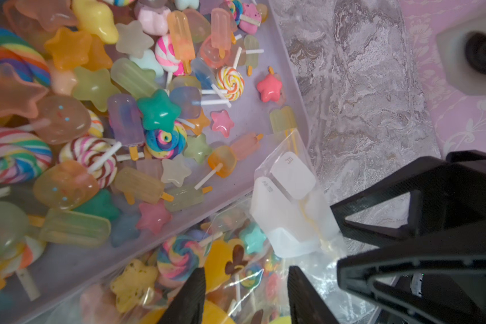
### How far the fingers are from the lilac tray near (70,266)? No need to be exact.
approx. 99 mm

